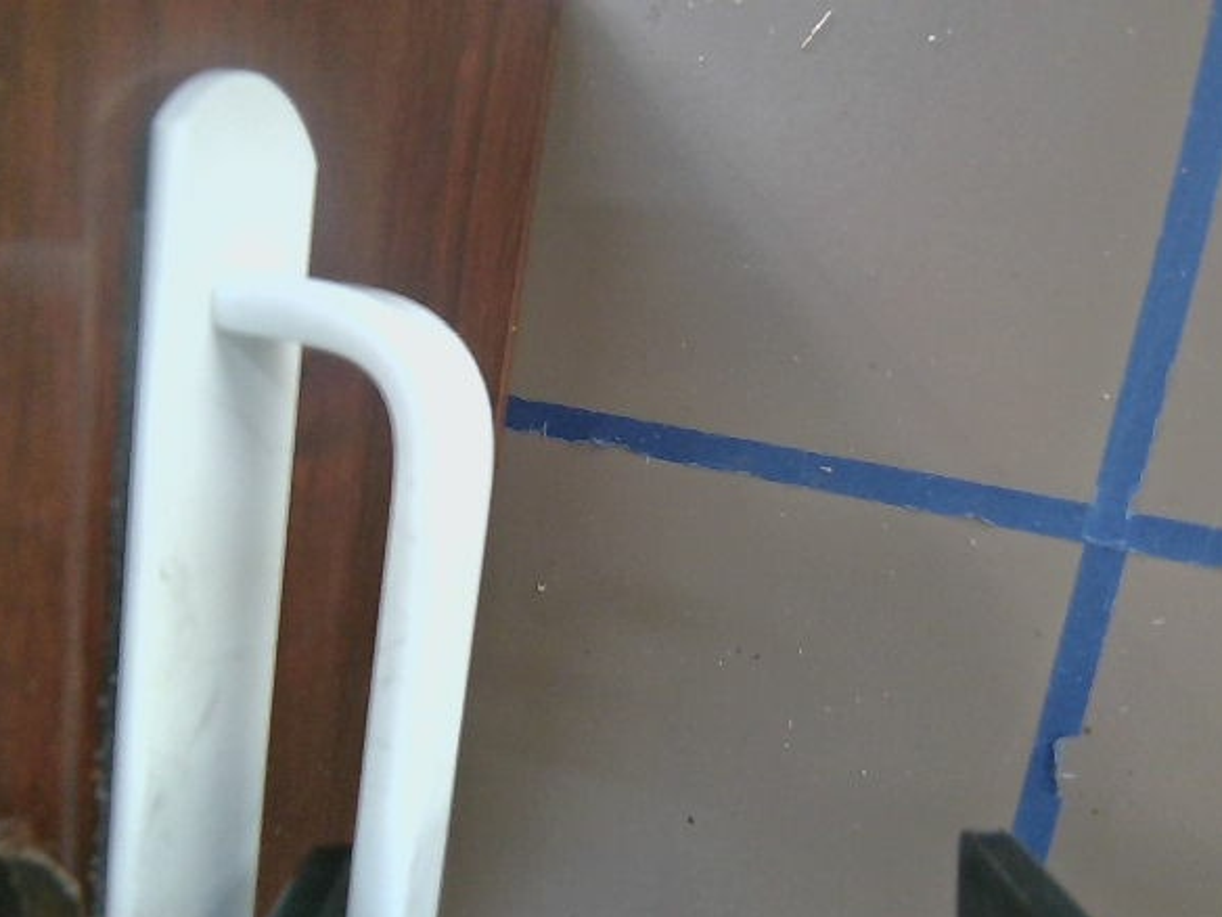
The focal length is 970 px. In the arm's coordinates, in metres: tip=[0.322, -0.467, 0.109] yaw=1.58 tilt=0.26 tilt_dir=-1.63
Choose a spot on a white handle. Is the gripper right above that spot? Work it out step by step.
White handle: pixel (233, 302)
Going straight down, the gripper lands at: (733, 681)
Gap right in the image ~ -0.040 m
Gap up in the image ~ 0.087 m
Image right, in the arm's axes = (cos(yaw), sin(yaw)) = (cos(1.58), sin(1.58)) = (-0.009, 1.000)
Image up, in the arm's axes = (-sin(yaw), cos(yaw)) = (-1.000, -0.009)
Move = gap right * image right + gap up * image up = -0.040 * (-0.009, 1.000) + 0.087 * (-1.000, -0.009) = (-0.087, -0.041) m
Goal = tip + move = (0.322, -0.467) + (-0.087, -0.041) = (0.235, -0.508) m
Distance to move = sqrt((-0.087)**2 + (-0.041)**2) = 0.096 m
Lined up (within 0.02 m)? 0.096 >= 0.02, so no
